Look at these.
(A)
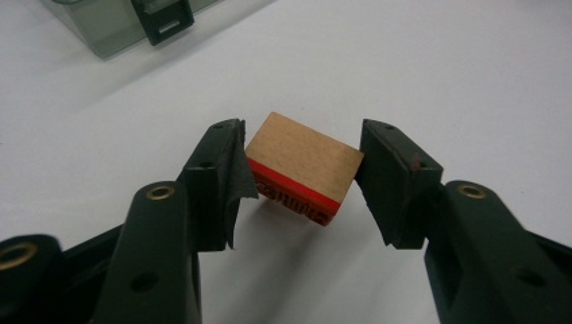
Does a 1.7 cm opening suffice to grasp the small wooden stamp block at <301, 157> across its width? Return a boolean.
False
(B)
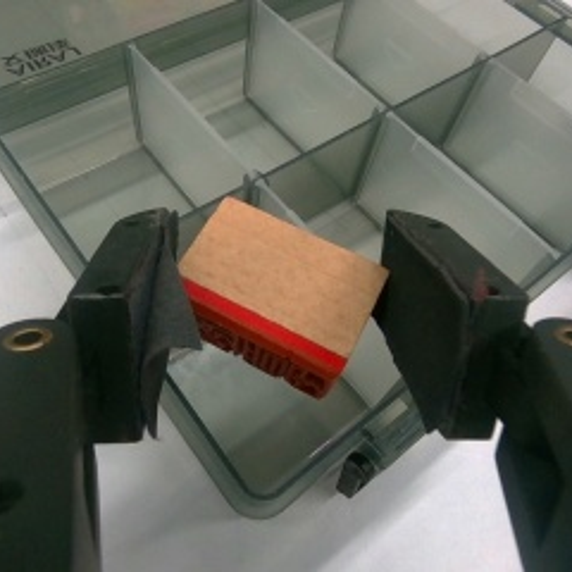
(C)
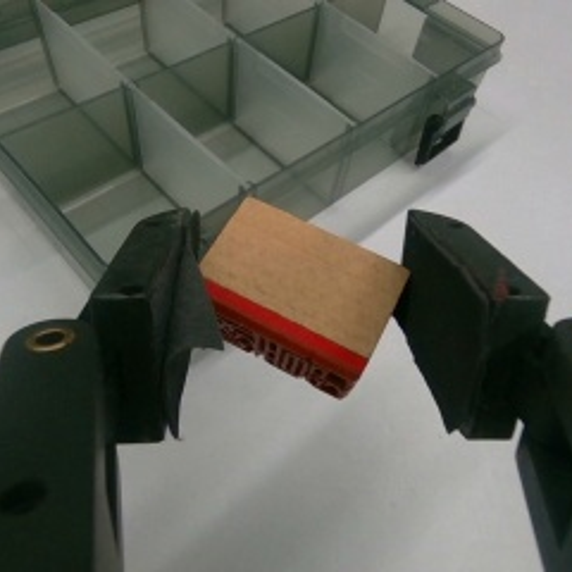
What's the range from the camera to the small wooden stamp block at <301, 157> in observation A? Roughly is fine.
10 cm or so.
